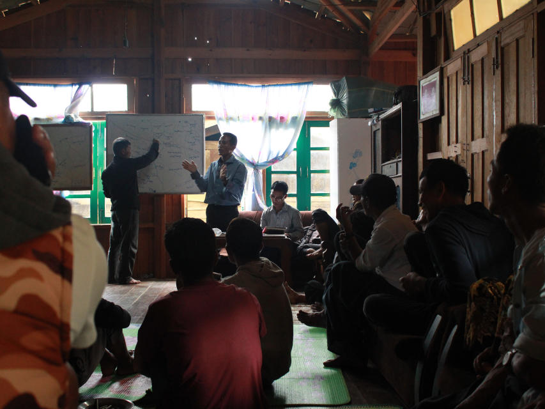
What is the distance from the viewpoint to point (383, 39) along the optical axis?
17.6 feet

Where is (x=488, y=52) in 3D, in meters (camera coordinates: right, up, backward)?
(1.30, 0.92, -2.94)

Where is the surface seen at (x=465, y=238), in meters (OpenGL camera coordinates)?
(0.64, -0.11, -1.61)

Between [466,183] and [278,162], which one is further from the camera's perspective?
[278,162]

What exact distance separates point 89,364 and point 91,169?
434 cm

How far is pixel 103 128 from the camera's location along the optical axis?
234 inches

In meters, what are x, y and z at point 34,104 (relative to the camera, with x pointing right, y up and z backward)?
(-0.42, 0.18, -0.85)

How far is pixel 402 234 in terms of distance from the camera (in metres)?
2.27

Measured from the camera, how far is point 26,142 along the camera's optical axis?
735 millimetres

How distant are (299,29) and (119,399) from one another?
16.6 ft

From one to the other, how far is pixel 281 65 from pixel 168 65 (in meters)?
1.37

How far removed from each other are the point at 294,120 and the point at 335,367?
3958 millimetres

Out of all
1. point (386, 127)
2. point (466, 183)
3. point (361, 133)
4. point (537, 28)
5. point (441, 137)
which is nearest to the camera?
point (466, 183)

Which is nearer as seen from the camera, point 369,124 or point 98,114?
point 369,124

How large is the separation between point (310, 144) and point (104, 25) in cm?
289

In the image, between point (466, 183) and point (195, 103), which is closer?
point (466, 183)

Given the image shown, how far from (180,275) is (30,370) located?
100 centimetres

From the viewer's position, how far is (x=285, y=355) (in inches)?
79.9

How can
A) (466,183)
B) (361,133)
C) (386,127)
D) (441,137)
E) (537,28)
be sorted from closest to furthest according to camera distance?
(466,183)
(537,28)
(441,137)
(386,127)
(361,133)

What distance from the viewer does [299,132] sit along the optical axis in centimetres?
613

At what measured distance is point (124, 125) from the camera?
5.58 metres

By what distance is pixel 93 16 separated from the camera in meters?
5.79

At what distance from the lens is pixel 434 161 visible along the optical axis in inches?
81.0
